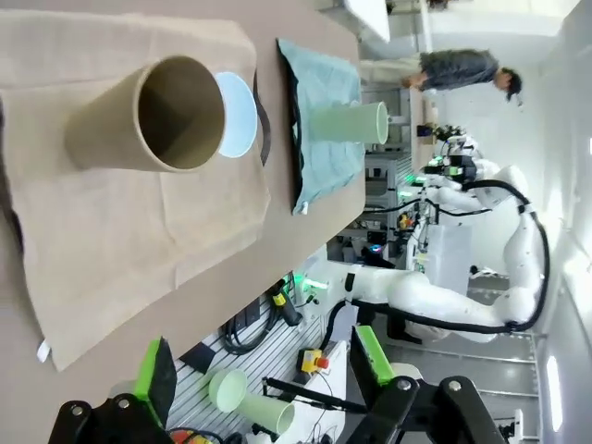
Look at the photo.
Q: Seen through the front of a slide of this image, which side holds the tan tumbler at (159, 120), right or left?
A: Left
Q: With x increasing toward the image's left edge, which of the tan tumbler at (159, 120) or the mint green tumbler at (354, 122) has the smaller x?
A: The mint green tumbler
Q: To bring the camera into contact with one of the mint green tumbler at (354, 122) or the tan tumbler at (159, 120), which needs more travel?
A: The mint green tumbler
